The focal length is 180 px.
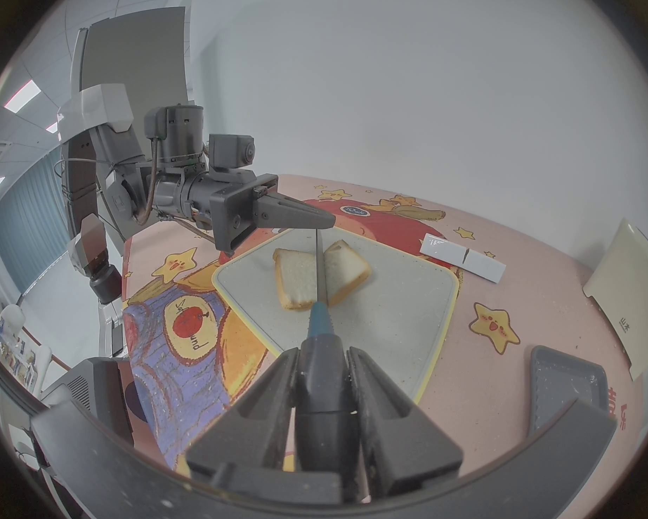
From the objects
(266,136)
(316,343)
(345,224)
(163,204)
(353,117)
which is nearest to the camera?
(316,343)

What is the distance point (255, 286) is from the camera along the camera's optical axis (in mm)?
201

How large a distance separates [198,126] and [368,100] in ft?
1.419

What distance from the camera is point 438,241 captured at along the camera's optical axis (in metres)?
0.218

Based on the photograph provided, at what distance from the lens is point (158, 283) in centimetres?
21.0

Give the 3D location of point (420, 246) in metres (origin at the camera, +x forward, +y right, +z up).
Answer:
(0.253, 0.145, 0.019)

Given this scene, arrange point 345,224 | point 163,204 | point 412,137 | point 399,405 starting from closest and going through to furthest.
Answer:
point 399,405, point 163,204, point 345,224, point 412,137

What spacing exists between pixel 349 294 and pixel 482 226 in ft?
1.120

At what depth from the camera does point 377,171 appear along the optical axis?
1.498 feet

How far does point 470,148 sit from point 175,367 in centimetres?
58.6

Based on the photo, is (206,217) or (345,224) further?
(345,224)

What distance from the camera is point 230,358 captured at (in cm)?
13.5

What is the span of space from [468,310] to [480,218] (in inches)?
12.09

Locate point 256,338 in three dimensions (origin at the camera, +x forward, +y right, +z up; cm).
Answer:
(15.1, -6.0, -7.1)

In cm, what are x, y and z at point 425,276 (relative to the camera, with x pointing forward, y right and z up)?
(19.8, 11.9, -2.1)

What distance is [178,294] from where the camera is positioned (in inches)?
7.62

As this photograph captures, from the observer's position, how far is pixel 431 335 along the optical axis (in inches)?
5.52

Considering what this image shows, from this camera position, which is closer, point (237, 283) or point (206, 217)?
point (206, 217)

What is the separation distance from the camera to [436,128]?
310 millimetres

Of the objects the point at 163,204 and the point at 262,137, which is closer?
the point at 163,204

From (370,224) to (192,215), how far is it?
263 mm

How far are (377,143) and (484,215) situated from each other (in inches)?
12.56

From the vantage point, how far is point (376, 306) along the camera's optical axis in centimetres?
17.1
